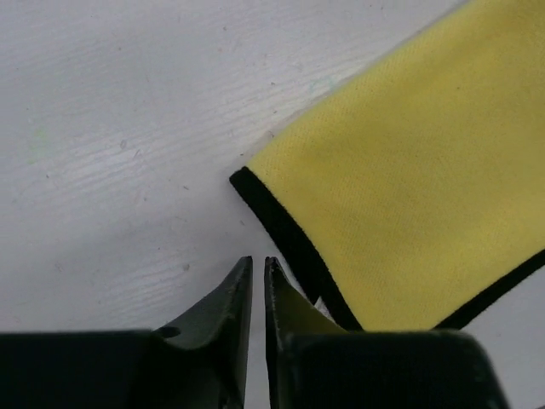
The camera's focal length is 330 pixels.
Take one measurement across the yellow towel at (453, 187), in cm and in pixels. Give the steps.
Physical span ~ 15.0 cm
Endpoints: (371, 68), (518, 282)
Apparent span = sqrt((518 - 371)**2 + (282 - 68)**2) = 260 px
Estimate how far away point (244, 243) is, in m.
0.17
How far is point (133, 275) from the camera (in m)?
0.17
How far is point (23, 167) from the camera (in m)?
0.15
